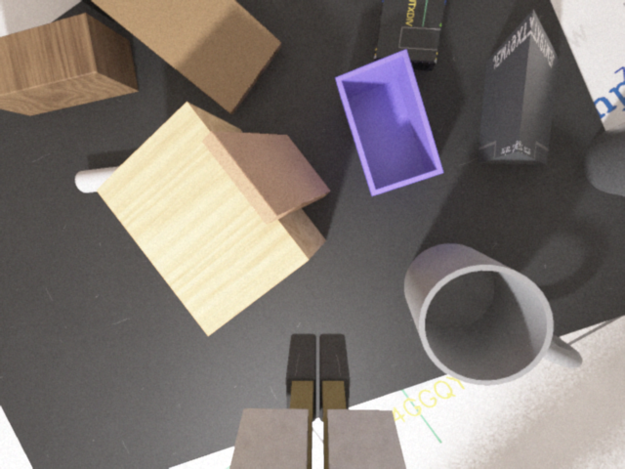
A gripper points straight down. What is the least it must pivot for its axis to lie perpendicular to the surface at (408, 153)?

0 degrees.

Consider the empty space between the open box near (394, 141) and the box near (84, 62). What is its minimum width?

16.9 centimeters.

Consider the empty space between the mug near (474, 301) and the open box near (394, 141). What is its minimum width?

5.1 centimeters.

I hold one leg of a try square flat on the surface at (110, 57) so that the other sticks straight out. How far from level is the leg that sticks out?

0 degrees.

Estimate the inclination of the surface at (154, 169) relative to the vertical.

90 degrees.

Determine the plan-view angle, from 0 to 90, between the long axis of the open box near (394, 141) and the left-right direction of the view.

72 degrees.

